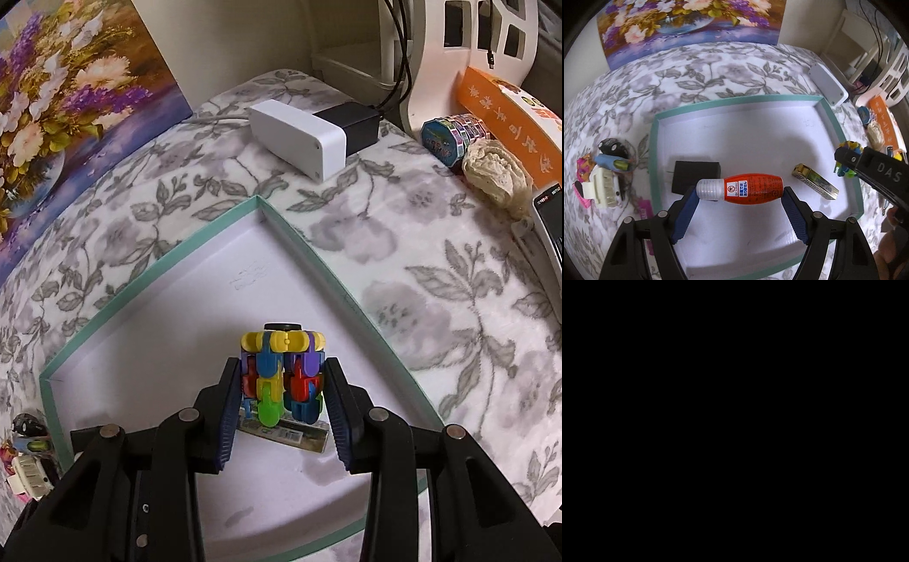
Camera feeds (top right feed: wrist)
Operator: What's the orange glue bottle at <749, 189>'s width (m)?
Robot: Probably around 0.026 m.
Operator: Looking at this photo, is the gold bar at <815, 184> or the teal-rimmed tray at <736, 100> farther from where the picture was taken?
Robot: The teal-rimmed tray is more distant.
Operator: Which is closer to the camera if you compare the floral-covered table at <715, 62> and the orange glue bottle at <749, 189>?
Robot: The orange glue bottle is nearer the lens.
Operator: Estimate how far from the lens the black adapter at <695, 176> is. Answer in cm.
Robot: Roughly 13.3 cm from the viewpoint.
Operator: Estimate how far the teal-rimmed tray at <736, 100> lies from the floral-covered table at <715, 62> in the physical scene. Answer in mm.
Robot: About 149 mm, straight-line.
